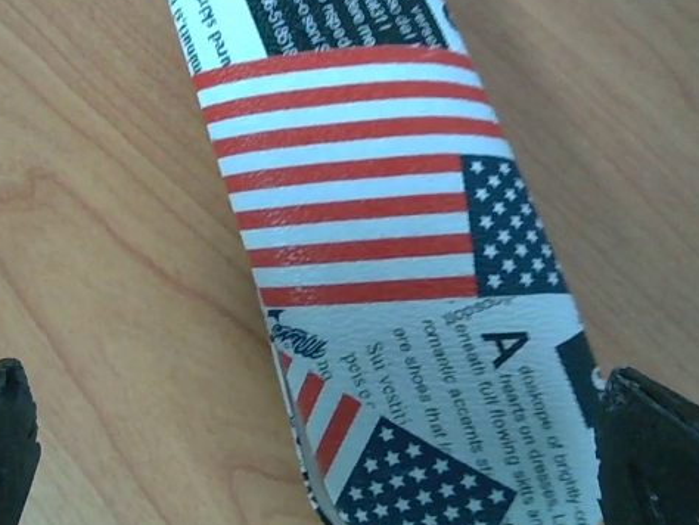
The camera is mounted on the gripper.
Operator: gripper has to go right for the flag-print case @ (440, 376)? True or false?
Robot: True.
